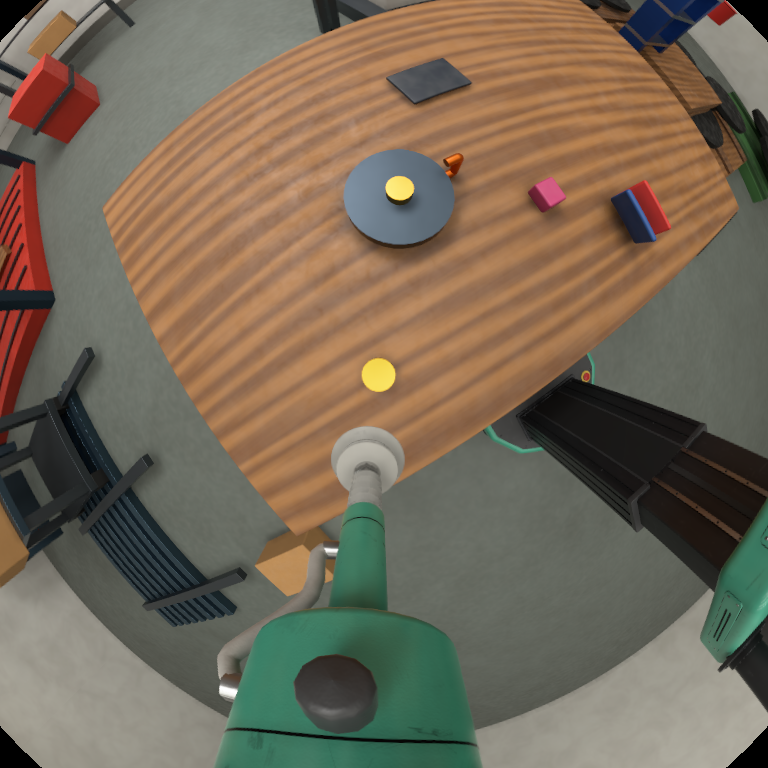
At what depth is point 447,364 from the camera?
20.48 inches

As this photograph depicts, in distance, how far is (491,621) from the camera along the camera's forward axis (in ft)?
5.328

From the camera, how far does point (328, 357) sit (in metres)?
0.522

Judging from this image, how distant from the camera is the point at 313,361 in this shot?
0.523m

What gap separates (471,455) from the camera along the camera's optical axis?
139.4cm

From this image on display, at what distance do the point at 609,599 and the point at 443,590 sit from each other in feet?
5.212

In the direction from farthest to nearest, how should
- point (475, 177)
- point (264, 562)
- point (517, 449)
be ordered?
point (264, 562), point (517, 449), point (475, 177)

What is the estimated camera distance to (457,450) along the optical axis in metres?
1.390

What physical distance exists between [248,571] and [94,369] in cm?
161.9

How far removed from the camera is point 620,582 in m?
1.590

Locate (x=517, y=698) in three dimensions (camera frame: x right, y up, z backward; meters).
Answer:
(1.503, -3.541, -1.949)

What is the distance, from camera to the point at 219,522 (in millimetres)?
1502

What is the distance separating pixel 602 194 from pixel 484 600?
212.0cm

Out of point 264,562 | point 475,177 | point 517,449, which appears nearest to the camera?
point 475,177

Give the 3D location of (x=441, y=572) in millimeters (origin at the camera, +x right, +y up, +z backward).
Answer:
(329, -1078, -1528)

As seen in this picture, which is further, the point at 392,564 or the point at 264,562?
the point at 392,564

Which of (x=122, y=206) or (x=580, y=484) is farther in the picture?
(x=580, y=484)

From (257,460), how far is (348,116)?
0.698 m

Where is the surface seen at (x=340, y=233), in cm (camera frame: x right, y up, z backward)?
(-7.4, 25.7, -48.3)

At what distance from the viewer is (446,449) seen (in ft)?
1.796

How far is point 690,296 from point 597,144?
164.9 centimetres

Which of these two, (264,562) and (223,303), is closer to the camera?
(223,303)

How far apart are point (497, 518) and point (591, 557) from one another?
0.917 metres
